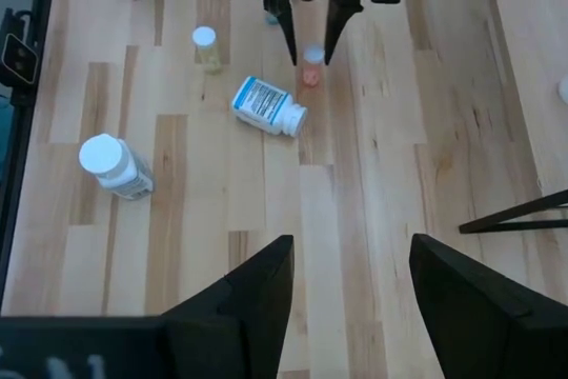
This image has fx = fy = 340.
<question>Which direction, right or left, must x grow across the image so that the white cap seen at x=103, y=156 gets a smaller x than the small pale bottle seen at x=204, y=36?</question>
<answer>Right.</answer>
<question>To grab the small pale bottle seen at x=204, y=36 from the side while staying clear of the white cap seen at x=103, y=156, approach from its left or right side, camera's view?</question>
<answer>Right.</answer>
